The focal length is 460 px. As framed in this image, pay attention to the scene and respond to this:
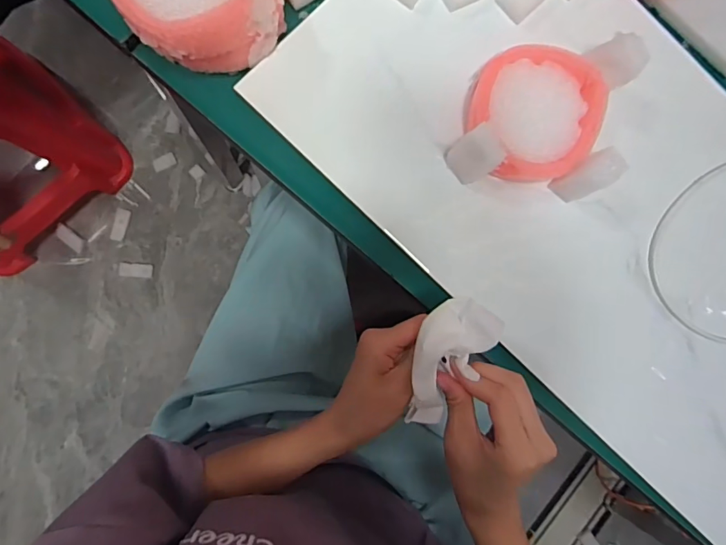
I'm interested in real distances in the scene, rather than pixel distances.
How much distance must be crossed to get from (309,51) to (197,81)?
89 millimetres

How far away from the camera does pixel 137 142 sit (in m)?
1.08

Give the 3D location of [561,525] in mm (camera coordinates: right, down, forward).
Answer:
(489, 624, 1133)

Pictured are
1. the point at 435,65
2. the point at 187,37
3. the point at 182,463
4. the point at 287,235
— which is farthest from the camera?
the point at 287,235

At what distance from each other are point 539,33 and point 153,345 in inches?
39.09

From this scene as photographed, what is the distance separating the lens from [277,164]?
1.180 ft

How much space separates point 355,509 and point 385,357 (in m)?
0.16

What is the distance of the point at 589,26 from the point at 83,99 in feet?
3.59

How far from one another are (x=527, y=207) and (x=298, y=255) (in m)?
0.25

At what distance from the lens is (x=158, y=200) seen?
1.07 m

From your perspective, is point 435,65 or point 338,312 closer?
point 435,65

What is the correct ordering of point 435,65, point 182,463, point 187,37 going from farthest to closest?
point 435,65 → point 182,463 → point 187,37

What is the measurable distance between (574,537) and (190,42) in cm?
130.8

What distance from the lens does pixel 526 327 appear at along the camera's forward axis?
0.37 m

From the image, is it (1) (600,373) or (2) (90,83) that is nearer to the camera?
(1) (600,373)

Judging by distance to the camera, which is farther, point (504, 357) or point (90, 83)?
point (90, 83)

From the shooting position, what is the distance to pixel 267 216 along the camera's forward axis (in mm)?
524

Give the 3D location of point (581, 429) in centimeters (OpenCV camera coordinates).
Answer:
(17.6, 12.7, 37.1)

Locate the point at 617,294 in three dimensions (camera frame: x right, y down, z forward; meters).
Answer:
(0.207, 0.018, 0.374)

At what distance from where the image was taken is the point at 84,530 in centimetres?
23.0

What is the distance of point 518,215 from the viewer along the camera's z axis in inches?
14.42

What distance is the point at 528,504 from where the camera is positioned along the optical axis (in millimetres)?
1143

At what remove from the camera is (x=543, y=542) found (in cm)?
114.1
